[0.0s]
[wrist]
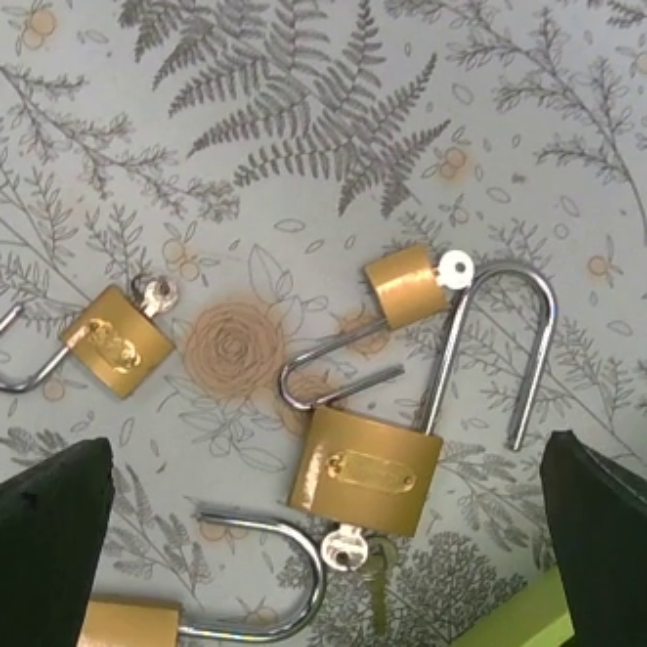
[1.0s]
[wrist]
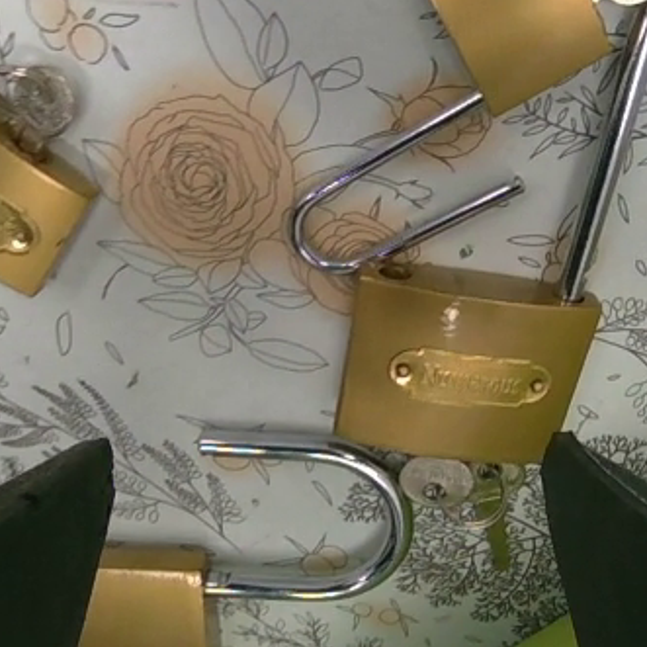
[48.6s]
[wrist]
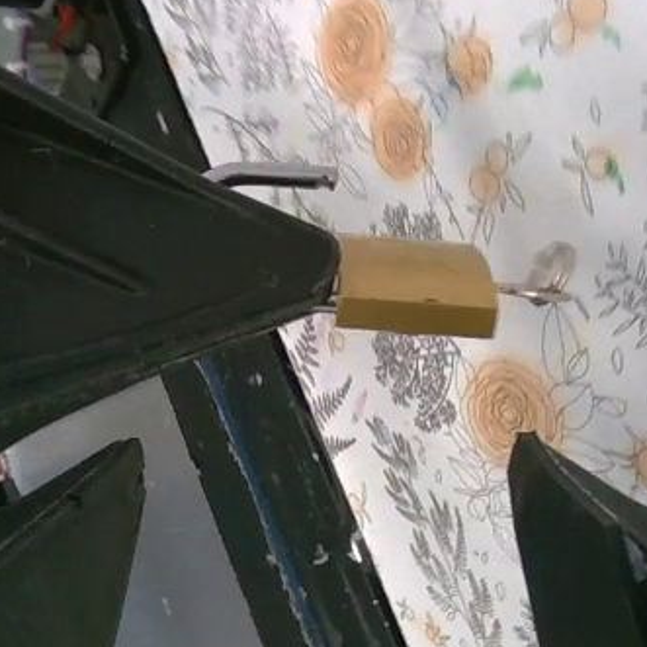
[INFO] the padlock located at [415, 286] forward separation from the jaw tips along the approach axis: 24 mm
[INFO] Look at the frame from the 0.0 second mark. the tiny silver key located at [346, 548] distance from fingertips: 193 mm
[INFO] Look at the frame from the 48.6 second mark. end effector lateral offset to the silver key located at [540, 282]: 66 mm right
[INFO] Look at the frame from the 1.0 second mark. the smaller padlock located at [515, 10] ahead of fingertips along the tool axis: 64 mm
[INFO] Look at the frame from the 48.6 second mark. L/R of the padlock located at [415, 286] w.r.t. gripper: Right
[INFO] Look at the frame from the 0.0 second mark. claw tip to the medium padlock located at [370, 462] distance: 171 mm
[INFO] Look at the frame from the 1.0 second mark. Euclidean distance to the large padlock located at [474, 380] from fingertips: 48 mm
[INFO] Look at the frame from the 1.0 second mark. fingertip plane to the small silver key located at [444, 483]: 25 mm
